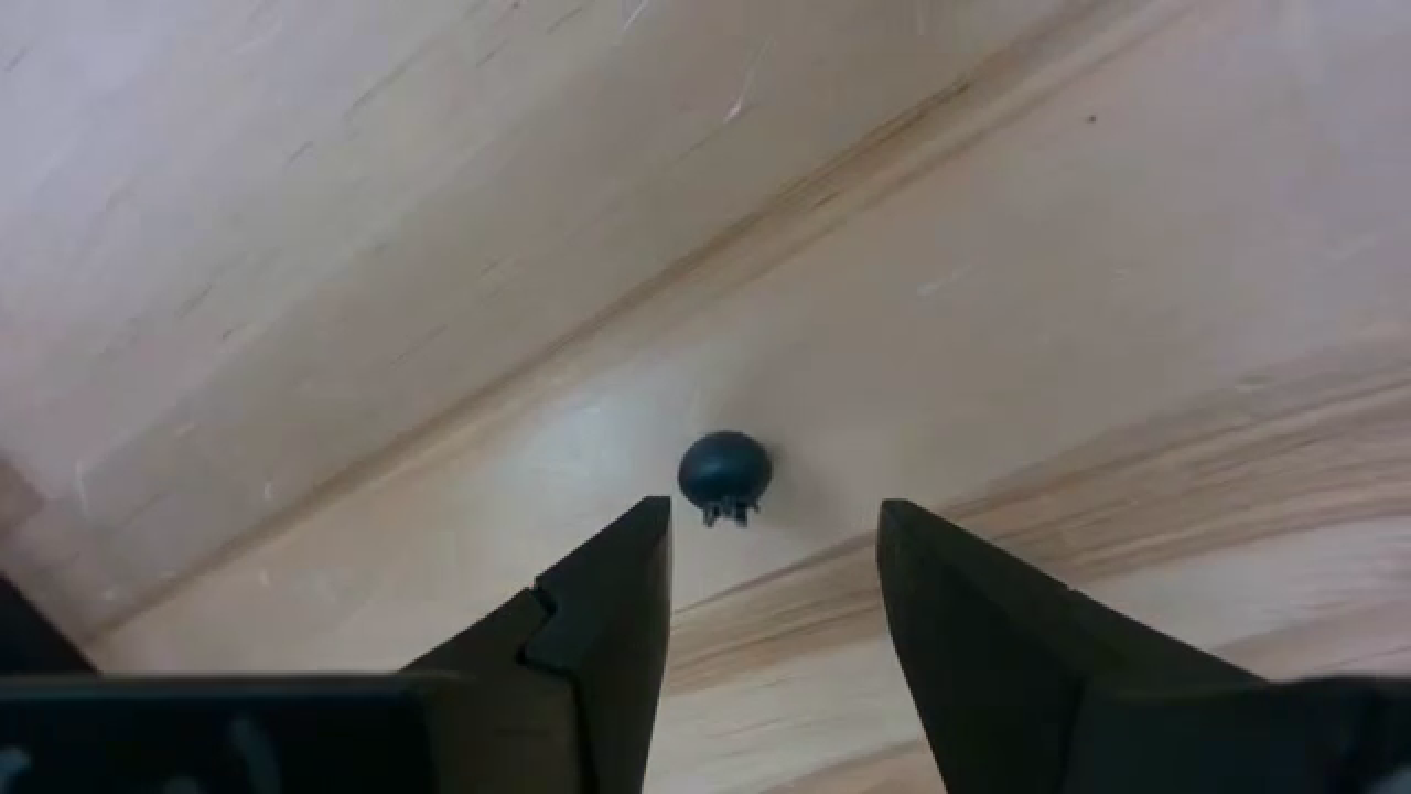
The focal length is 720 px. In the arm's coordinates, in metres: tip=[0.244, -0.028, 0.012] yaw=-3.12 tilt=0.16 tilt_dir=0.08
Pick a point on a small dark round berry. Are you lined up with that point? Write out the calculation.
Small dark round berry: pixel (724, 468)
Where the gripper would land: (793, 429)
Offset right in the picture ≈ -0.010 m
Offset up in the picture ≈ 0.004 m
Picture right, in the arm's axes = (cos(yaw), sin(yaw)) = (cos(-3.12), sin(-3.12)) = (-1.000, -0.022)
Picture up, in the arm's axes = (-sin(yaw), cos(yaw)) = (0.022, -1.000)
Move = offset right · picture right + offset up · picture up = -0.010 · (-1.000, -0.022) + 0.004 · (0.022, -1.000) = (0.010, -0.004) m
Goal = tip + move = (0.244, -0.028) + (0.010, -0.004) = (0.254, -0.032) m
Length of the move = √(0.010² + (-0.004)²) = 0.011 m
Lined up (within 0.02 m)? 0.011 < 0.02, so yes
